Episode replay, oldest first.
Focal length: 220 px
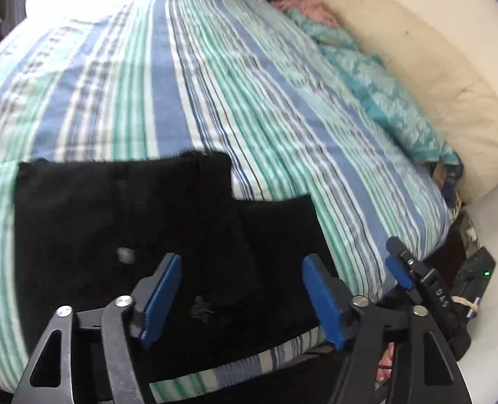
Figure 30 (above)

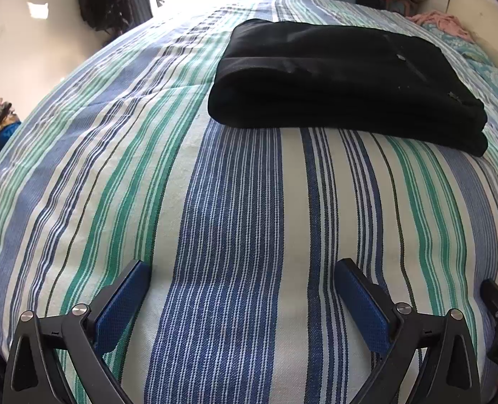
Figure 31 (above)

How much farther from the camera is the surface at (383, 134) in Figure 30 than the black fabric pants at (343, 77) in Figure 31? 50.5 centimetres.
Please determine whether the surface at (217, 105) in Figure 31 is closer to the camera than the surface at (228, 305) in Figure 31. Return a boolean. False
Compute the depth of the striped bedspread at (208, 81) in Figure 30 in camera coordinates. 41.6 centimetres.
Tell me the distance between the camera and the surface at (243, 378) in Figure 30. 19.2 centimetres.
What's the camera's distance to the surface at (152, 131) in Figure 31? 15.5 centimetres.
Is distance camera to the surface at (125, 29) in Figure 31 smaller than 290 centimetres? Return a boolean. True
